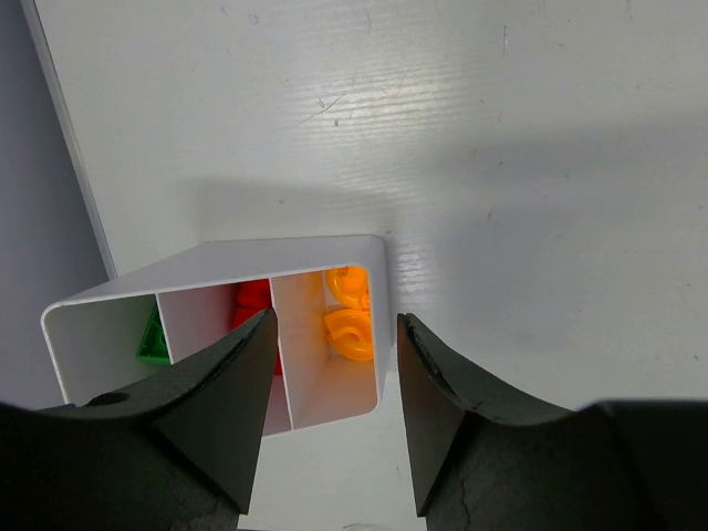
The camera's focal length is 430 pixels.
**How far is the grey wall at x=44, y=220 located from point x=75, y=337? (in centimeters) Tell me briefly.**
The distance is about 17.0 centimetres.

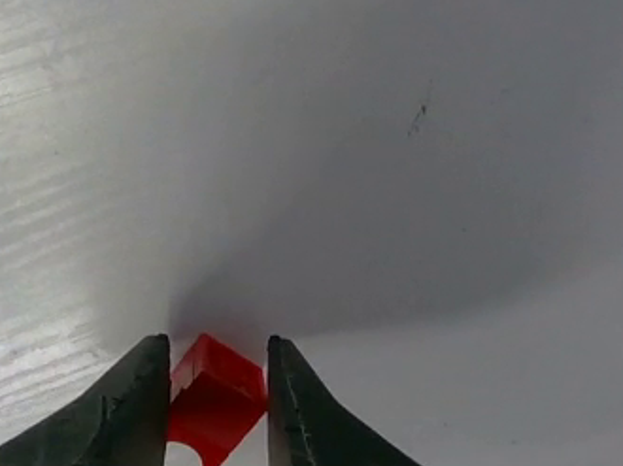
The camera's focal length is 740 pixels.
**How far is the small red lego at x=216, y=397 located from point x=318, y=25? (in centimeters) Tell me briefly.**
The distance is about 7.2 centimetres.

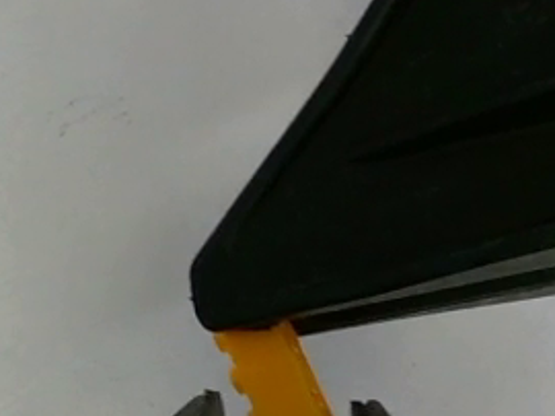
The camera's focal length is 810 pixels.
**How far is point x=535, y=252 located from point x=510, y=404? (in centimeters) Tell me briefly.**
The distance is about 23.7 centimetres.

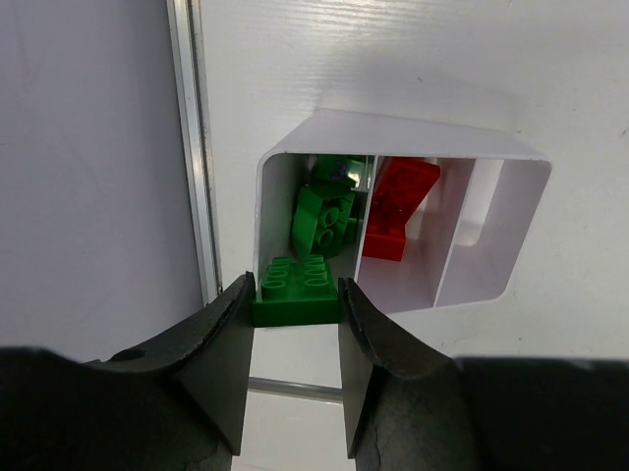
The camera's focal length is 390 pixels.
**How far is the metal rail at x=197, y=147 located from the white three-compartment tray at x=424, y=143? (in centimeters) Tell me briefly.**
The distance is about 19.4 centimetres.

